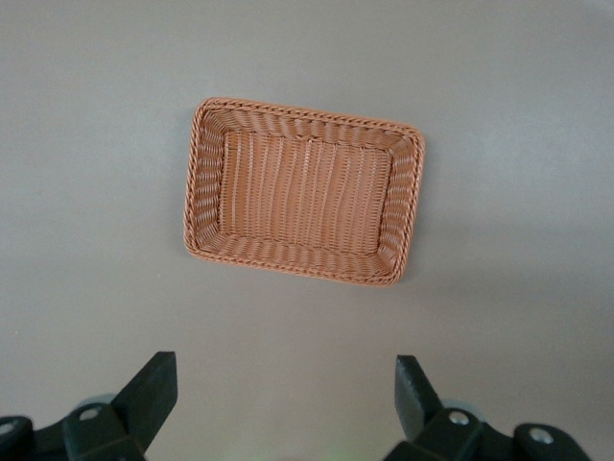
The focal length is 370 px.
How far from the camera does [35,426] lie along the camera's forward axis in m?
0.70

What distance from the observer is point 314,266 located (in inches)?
23.12

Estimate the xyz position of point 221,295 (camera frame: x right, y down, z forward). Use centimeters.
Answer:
(-15.6, 10.6, 65.2)

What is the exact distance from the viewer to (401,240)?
56.4 cm

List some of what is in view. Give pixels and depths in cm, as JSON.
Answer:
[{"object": "brown basket", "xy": [197, 182], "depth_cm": 56.8}]

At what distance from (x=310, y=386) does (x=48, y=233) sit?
1.764 ft

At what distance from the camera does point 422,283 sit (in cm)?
63.4

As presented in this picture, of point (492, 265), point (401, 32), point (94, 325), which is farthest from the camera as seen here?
point (94, 325)

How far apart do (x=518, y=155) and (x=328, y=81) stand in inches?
12.93

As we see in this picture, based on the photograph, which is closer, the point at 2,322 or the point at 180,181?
the point at 180,181

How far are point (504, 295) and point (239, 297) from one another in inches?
17.93

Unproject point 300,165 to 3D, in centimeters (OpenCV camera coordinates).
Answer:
(-1.5, -11.3, 60.9)

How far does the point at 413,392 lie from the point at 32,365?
813mm

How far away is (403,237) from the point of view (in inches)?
22.08

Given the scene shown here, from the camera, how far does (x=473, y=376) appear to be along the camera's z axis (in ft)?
2.15

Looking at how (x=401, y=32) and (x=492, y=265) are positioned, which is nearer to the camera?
(x=401, y=32)

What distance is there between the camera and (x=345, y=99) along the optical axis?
595mm

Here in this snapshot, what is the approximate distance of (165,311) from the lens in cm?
66.1
